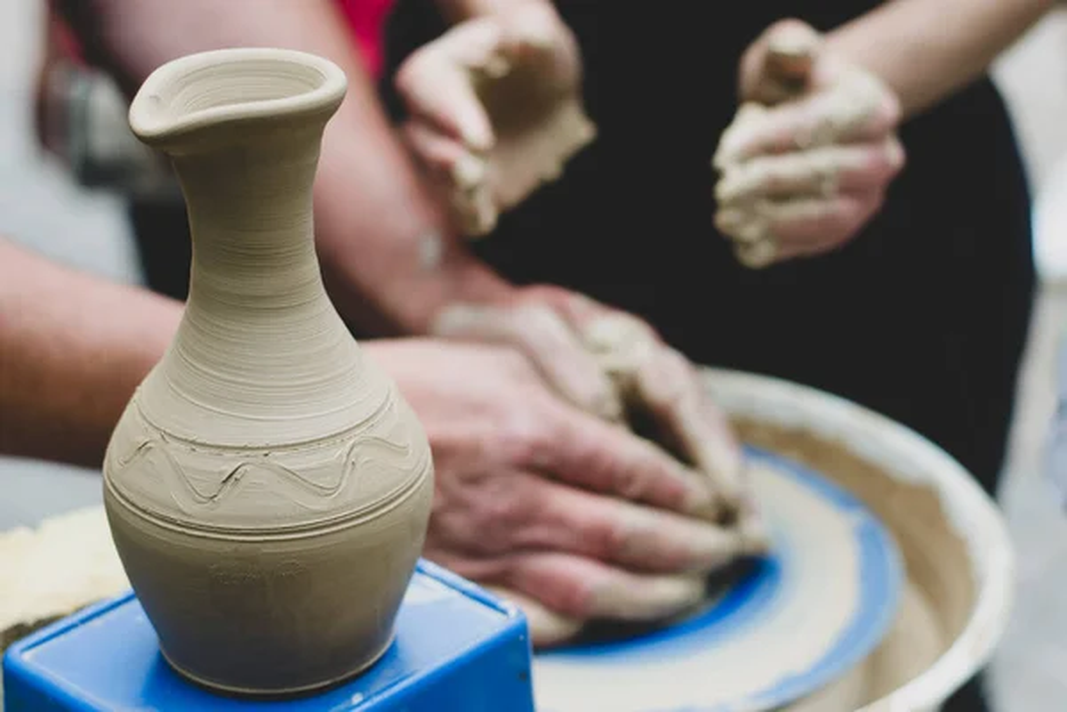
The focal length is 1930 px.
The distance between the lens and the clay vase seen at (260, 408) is 65 cm.
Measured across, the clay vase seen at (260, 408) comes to 9 cm.
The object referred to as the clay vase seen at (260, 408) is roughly 22 cm long.
